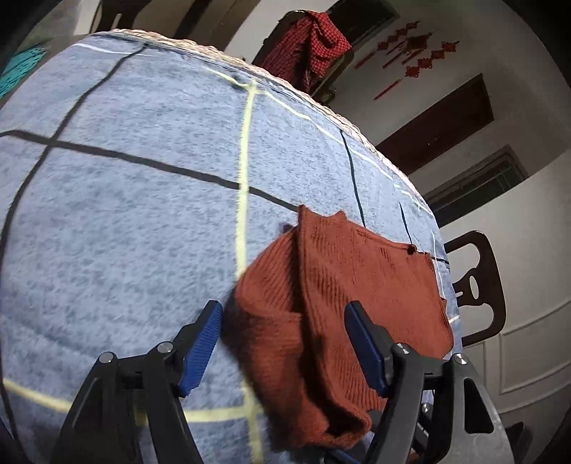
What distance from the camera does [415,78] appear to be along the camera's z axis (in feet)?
5.06

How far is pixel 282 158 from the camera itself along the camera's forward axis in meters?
0.21

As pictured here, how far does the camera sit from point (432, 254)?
426 mm

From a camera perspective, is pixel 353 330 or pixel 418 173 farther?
pixel 418 173

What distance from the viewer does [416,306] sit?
0.794 ft

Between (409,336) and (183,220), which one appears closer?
(183,220)

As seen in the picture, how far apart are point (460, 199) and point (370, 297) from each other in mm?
2960

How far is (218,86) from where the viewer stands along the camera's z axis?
0.19 metres

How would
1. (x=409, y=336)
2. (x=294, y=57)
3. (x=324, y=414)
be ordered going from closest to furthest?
(x=324, y=414), (x=409, y=336), (x=294, y=57)

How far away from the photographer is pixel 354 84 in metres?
2.27

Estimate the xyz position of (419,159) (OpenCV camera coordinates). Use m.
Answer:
(1.880, -1.172, 2.409)

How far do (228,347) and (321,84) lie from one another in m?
1.14

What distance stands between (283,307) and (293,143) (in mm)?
184

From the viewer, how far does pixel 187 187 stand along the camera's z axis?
0.448 ft

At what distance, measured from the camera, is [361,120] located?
7.240ft

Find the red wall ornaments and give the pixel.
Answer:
(418, 39)

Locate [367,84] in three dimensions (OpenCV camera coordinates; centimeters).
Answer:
(108.8, -206.2, 209.7)

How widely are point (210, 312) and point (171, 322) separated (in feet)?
0.08
